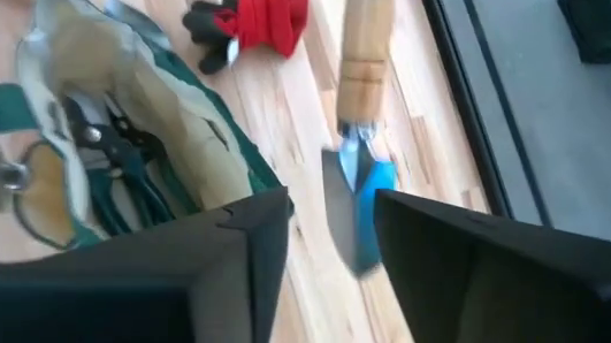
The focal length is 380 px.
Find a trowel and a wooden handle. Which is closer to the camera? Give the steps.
Trowel: at (357, 173), depth ≈ 14.9 cm
Wooden handle: at (369, 0), depth ≈ 12.9 cm
Compare the depths: 12.9 < 14.9
Answer: wooden handle
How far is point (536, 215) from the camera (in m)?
1.879
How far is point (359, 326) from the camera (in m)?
0.410
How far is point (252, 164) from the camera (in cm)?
26.3
